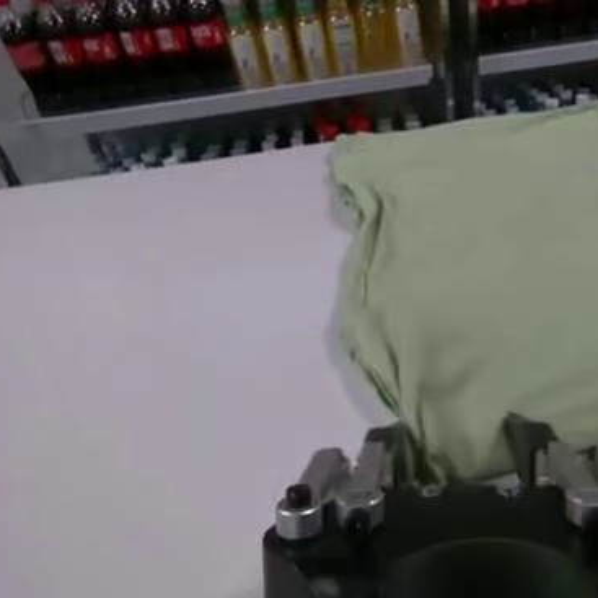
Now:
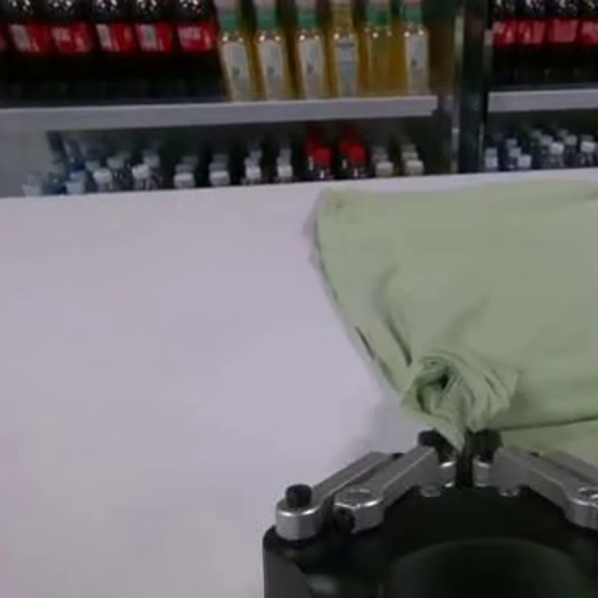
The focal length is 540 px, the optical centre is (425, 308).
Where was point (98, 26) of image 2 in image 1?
[122, 34]
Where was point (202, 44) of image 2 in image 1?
[214, 40]
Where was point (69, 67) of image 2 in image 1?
[100, 74]
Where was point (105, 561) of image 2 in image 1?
[160, 378]
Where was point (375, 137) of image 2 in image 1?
[380, 111]
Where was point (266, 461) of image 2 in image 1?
[262, 323]
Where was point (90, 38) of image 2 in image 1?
[116, 46]
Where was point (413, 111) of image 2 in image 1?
[411, 81]
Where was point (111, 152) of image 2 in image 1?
[143, 148]
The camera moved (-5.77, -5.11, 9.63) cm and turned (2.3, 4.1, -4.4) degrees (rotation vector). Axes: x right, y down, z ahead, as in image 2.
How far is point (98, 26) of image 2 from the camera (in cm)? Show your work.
Match in image 1: (122, 34)
Lens distortion: small
Without the rotation = (122, 34) rotated by (-2.3, -4.1, 4.4) degrees = (98, 26)
Shift in x = 98 - 98 = 0 px, too small to triangulate
Depth by eye ≈ 97.9 cm
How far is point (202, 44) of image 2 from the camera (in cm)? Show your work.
Match in image 1: (214, 40)
Lens distortion: small
Without the rotation = (214, 40) rotated by (-2.3, -4.1, 4.4) degrees = (194, 42)
Shift in x = 194 - 202 = -8 px, too small to triangulate
Depth by eye ≈ 103.0 cm
